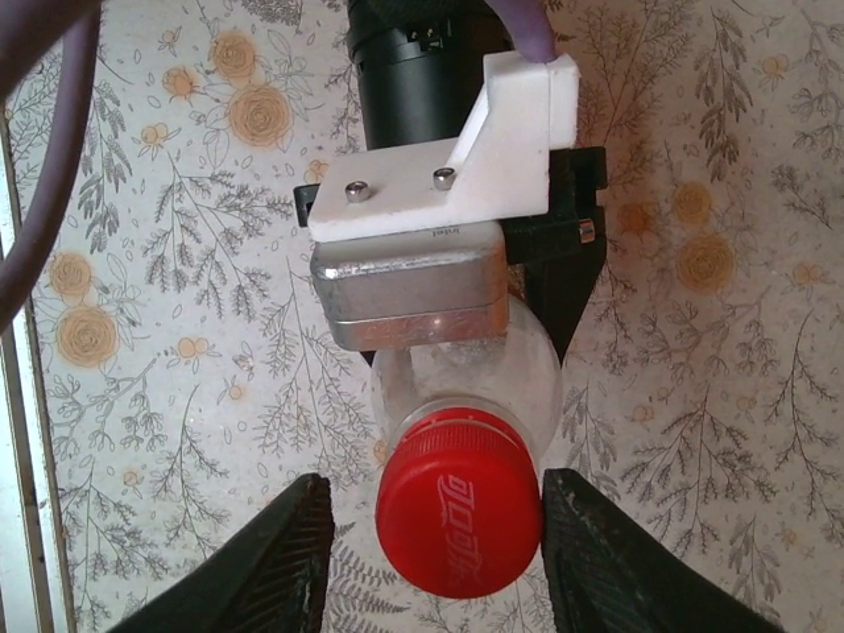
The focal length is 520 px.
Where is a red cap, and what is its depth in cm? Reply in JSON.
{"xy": [458, 513], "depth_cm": 9.2}
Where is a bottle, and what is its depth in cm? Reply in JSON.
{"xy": [467, 412], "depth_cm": 10.4}
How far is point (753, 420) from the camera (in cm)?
33.8
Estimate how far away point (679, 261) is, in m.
0.335
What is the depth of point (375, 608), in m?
0.336
